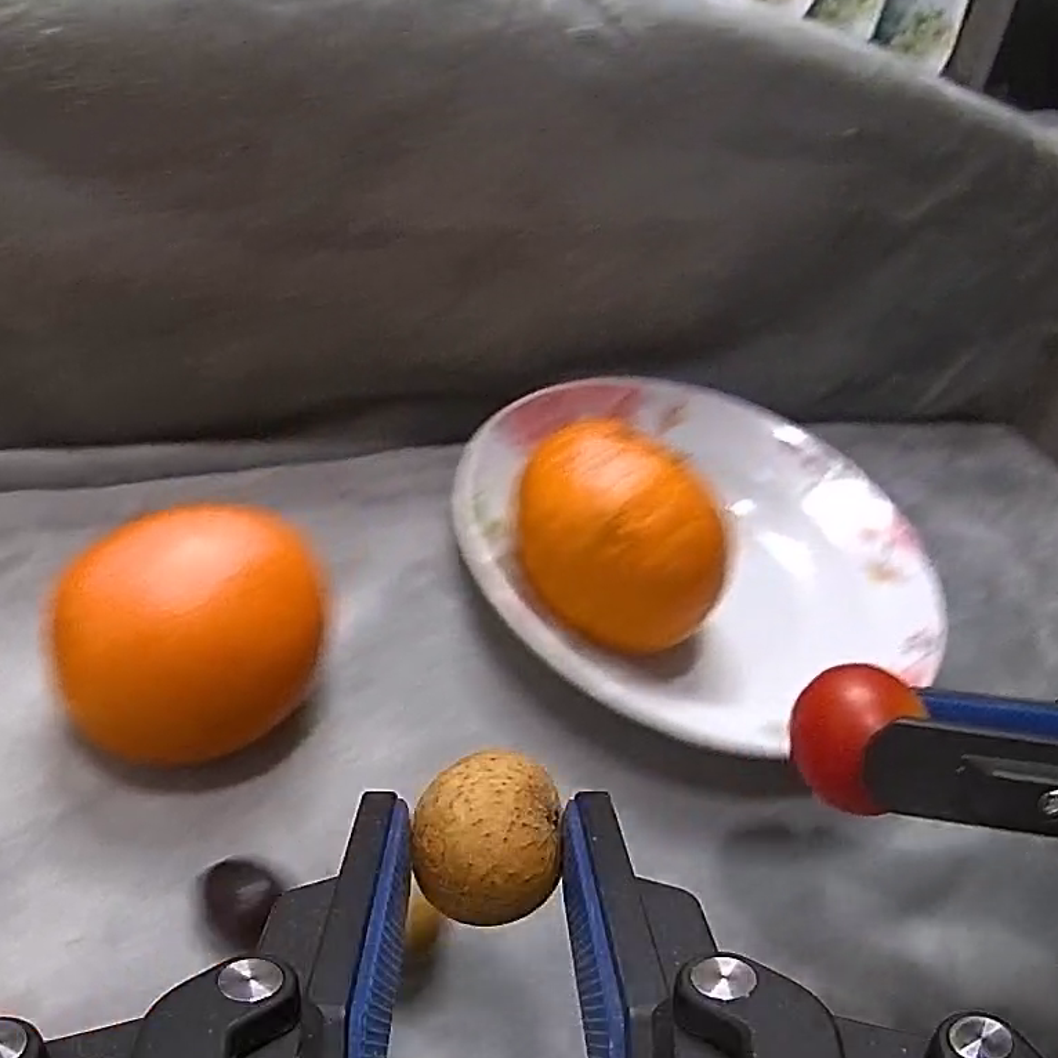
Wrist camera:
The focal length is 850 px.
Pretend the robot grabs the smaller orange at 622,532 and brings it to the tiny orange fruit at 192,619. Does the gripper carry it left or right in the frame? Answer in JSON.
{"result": "left"}
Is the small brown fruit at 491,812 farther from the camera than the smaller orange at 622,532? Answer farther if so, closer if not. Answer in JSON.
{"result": "closer"}
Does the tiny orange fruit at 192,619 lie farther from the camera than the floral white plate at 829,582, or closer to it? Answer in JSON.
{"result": "closer"}
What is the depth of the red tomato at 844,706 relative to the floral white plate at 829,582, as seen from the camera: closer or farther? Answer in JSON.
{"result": "closer"}
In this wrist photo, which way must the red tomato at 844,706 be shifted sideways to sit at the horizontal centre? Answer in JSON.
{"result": "left"}
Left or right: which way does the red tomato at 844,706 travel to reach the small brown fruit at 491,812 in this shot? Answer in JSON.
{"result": "left"}
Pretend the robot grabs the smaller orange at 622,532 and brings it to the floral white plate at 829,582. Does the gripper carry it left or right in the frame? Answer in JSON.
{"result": "right"}
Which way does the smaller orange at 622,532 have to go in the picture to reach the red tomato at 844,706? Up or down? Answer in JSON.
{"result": "down"}
